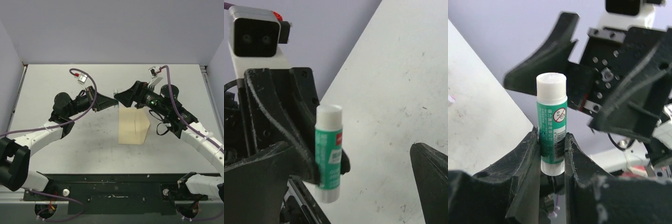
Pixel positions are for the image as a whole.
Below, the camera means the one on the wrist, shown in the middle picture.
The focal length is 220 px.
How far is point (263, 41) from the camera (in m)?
0.218
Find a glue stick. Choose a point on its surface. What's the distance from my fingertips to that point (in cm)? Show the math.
Where the fingertips would meet: pixel (350, 147), depth ~ 14.9 cm
Glue stick: pixel (328, 151), depth ~ 15.5 cm
Forward = object depth - fingertip depth = 15.5 - 14.9 = 0.6 cm
Right of the fingertips ~ -1.6 cm
Down from the fingertips ~ 0.4 cm
Straight-line distance = sqrt(forward**2 + right**2 + down**2) = sqrt(0.6**2 + (-1.6)**2 + 0.4**2) = 1.8 cm
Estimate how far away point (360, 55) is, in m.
0.731
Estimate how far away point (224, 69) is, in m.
0.617
